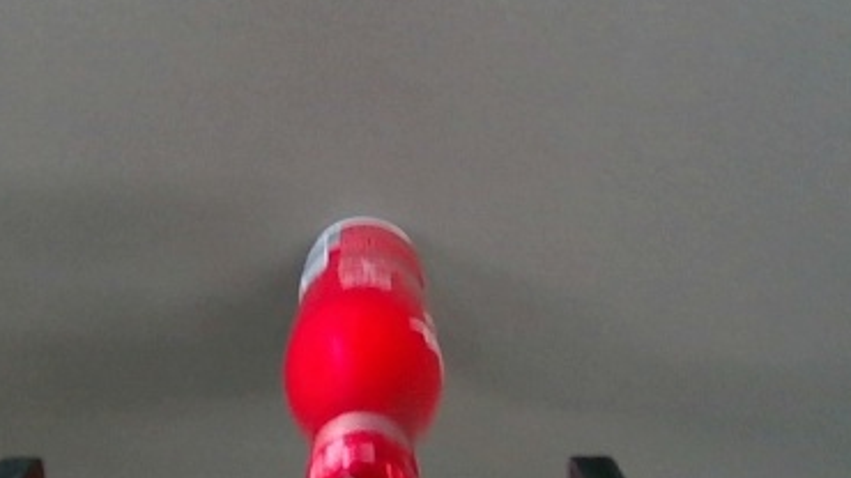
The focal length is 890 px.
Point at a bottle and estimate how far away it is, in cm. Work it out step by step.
Pixel: (366, 373)
Edge pixels: (284, 371), (438, 401)
Apparent span = √((438 − 284)² + (401 − 371)²) = 157 px
True span ≈ 4.6 cm
Distance = focal length × true span ÷ apparent span = 890 × 4.6 ÷ 157 = 26.1 cm
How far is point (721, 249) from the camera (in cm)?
38.5
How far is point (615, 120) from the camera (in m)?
0.375
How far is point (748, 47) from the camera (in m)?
0.370
